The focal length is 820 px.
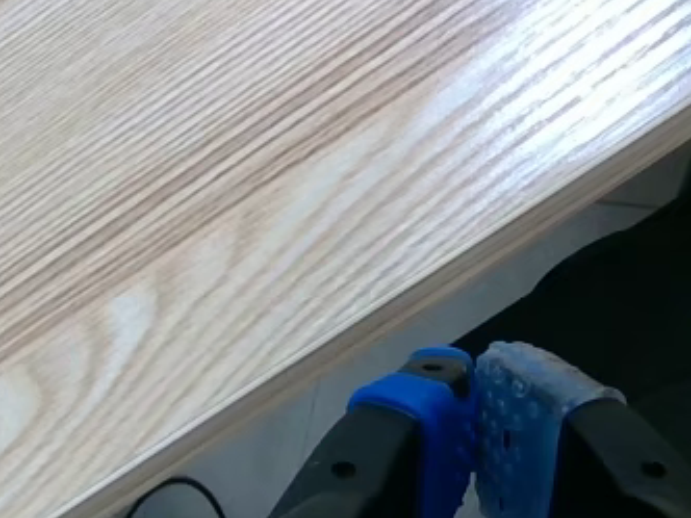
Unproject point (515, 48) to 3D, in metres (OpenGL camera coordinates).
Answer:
(0.035, 0.043, -0.171)

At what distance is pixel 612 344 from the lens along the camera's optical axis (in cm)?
36.2

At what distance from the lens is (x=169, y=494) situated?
0.94 metres

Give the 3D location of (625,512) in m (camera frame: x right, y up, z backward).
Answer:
(0.029, -0.026, -0.081)

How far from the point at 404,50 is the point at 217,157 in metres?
0.05

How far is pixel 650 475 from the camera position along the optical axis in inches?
3.32

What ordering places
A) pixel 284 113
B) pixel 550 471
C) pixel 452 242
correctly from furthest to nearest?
pixel 284 113, pixel 452 242, pixel 550 471

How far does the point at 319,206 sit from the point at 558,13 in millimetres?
63

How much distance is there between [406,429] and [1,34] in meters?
0.17

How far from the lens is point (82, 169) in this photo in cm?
19.4

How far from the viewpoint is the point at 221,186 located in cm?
18.2

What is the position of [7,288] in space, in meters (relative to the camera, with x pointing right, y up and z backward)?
(-0.076, -0.007, -0.191)

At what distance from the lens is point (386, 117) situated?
0.574ft

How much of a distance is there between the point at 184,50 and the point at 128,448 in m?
0.09

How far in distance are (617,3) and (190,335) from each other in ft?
0.36

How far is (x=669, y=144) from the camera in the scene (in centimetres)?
16.5

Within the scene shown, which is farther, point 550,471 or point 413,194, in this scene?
point 413,194

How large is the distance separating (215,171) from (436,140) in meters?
0.05

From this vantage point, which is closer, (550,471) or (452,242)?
(550,471)

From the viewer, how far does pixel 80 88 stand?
7.96 inches

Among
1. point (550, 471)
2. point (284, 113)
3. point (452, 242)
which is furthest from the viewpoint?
point (284, 113)

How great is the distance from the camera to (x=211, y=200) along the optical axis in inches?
7.15
